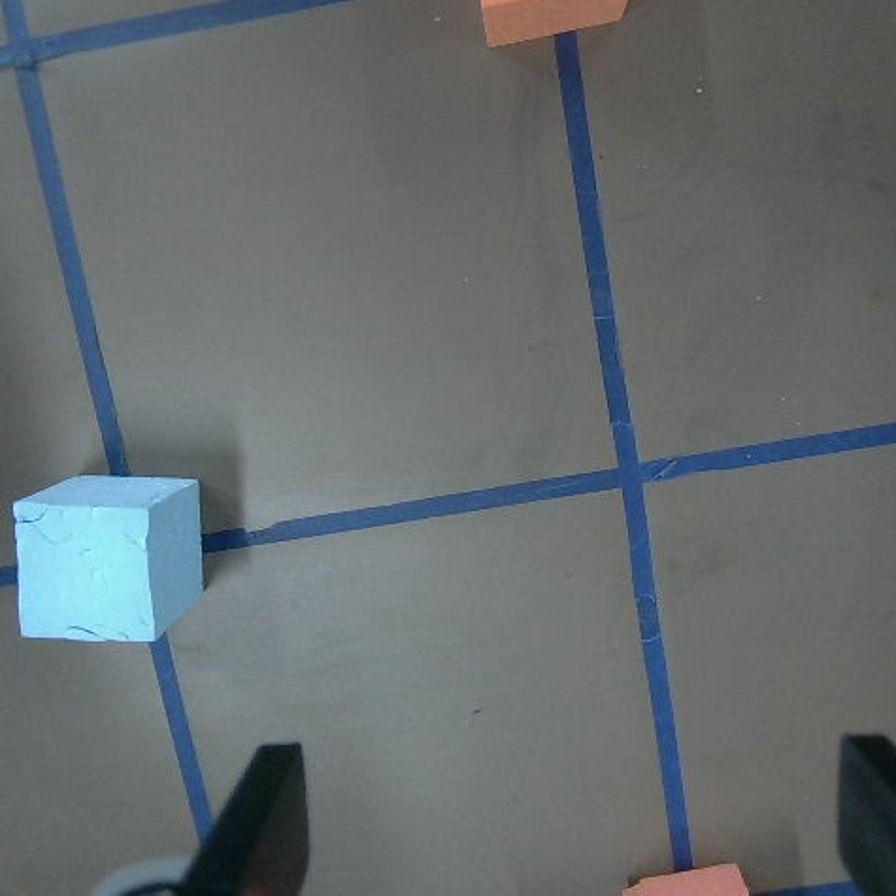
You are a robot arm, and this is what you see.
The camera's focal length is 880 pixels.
The camera is separated from the block at [106, 546] by 37.2 cm.
Measured left/right from the fingertips, the block at [106, 546] sits 18.0 cm to the left.
